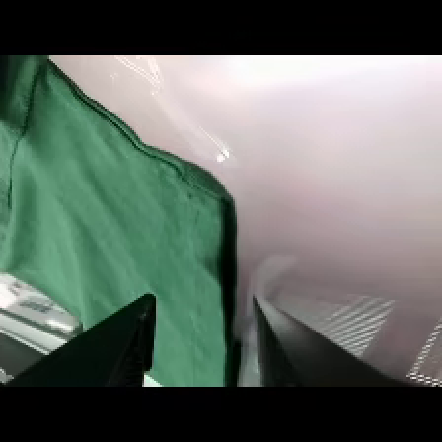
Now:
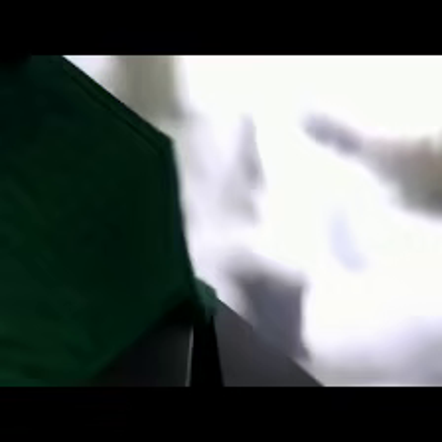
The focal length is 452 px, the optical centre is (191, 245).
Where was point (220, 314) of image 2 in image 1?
on the gripper
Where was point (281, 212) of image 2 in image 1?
out of view
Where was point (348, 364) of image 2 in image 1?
out of view
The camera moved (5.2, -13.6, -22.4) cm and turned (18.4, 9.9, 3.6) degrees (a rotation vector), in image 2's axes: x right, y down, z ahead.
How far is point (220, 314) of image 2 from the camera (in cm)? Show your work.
Same point in image 1: it moves with the camera, so can't triangulate
Depth ~ 14.0 cm
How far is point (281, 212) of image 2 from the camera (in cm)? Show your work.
Same point in image 1: out of view, so can't triangulate
Depth ~ 22.0 cm
